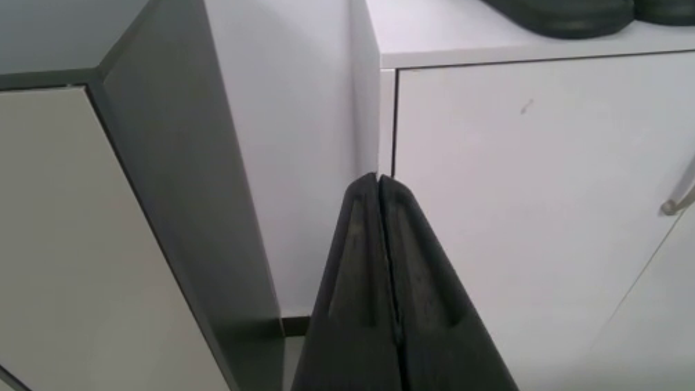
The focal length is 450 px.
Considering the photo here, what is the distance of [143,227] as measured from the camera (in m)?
0.313

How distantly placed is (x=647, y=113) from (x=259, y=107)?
1.261 ft

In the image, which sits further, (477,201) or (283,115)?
(283,115)

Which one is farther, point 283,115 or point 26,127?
point 283,115

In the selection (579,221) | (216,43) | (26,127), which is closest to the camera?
(26,127)

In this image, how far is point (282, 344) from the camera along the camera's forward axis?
2.811ft

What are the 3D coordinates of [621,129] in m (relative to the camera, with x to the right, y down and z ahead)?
(0.170, -0.041, 0.284)

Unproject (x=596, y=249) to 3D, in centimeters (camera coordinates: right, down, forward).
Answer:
(19.7, 4.3, 36.0)

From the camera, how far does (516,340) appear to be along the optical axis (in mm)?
466

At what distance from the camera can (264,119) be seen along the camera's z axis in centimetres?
54.3

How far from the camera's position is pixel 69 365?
446 mm

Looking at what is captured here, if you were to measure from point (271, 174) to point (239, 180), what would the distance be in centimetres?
5.2

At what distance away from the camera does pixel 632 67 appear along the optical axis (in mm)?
264

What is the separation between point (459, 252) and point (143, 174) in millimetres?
234

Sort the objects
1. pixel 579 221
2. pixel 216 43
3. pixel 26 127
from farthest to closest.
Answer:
pixel 216 43, pixel 579 221, pixel 26 127

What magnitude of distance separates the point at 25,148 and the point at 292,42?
0.924ft

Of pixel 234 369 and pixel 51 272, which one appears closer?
pixel 51 272

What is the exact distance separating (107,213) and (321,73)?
28.0 centimetres

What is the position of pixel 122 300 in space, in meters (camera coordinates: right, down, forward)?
(-0.189, 0.088, 0.373)

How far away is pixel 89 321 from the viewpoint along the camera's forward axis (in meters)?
0.392

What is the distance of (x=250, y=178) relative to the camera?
61.7 cm

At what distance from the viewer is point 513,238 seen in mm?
343

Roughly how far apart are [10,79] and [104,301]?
20.3 centimetres
